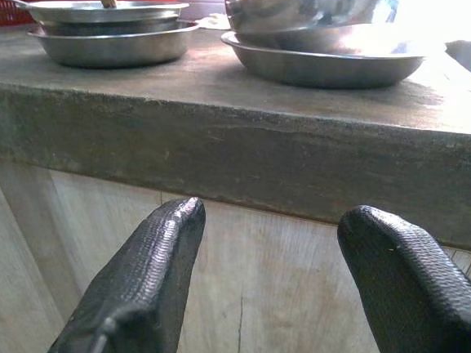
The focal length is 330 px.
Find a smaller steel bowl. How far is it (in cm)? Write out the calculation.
Location: (148, 48)
Edge pixels: (43, 48), (187, 43)
Size in the image = √((187 − 43)² + (48 − 43)²) = 144 px
Actual size ≈ 13.5 cm
Depth = focal length × actual size / size in the image = 330 × 13.5 / 144 = 30.9 cm
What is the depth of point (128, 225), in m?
0.35
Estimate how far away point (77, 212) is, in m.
0.36
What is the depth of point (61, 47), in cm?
29.3
